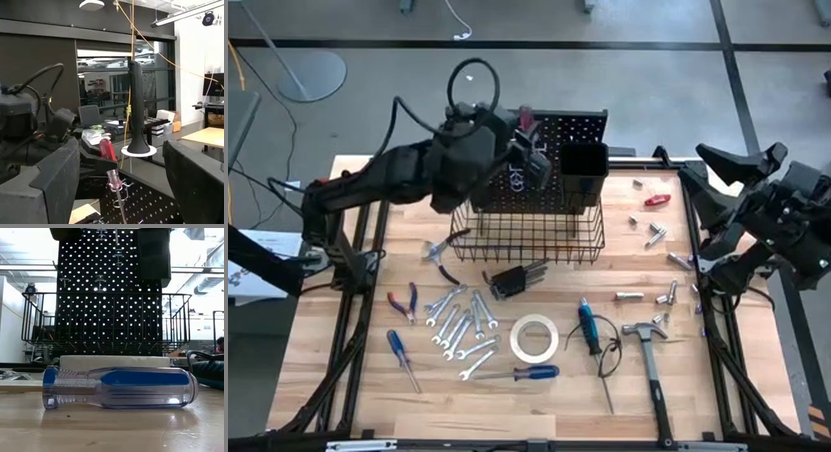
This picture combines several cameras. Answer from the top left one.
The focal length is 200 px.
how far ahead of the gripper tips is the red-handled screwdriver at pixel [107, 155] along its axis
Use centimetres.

22.7 centimetres in the pointing direction.

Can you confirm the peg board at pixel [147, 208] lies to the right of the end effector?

Yes

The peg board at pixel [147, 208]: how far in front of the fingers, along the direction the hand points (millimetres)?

I'd say 219 millimetres.

